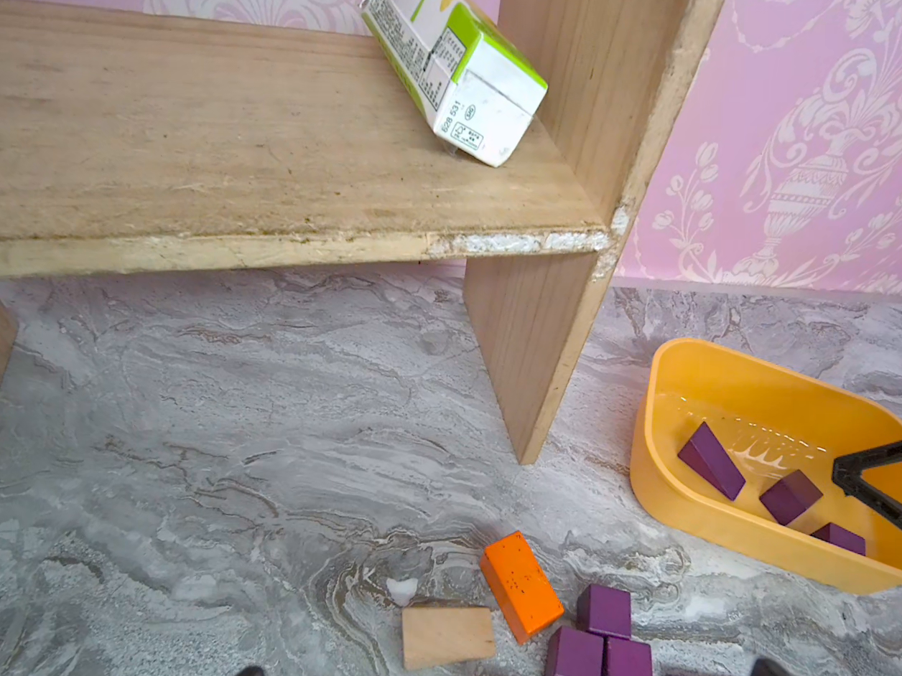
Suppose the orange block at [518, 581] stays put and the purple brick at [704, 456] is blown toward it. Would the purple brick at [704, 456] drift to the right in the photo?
no
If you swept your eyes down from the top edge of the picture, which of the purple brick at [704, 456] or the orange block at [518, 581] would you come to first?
the purple brick
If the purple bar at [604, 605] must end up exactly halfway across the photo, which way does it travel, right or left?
left
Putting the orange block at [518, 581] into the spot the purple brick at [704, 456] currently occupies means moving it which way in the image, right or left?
right
